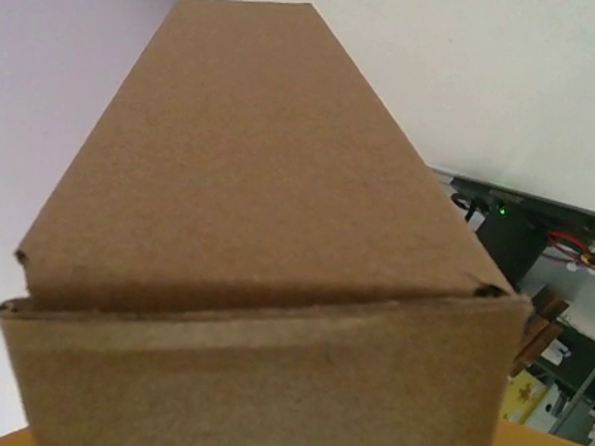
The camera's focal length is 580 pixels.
Operator: For my depth test, please say which of the spot at pixel (574, 247) and the spot at pixel (100, 143) is the farther object.
Robot: The spot at pixel (574, 247).
Operator: The spot at pixel (469, 141) is how far from the spot at pixel (145, 115)? Round it.
Robot: 47cm.
Operator: From where this photo was taken, how far away is the spot at pixel (145, 115)? Round it.
Robot: 8cm.
Operator: Guess how far the spot at pixel (500, 79) is from the lens. Round it.
Robot: 36cm.
Operator: Can you tell how far the spot at pixel (12, 191) is from the camera? Round it.
Robot: 67cm.
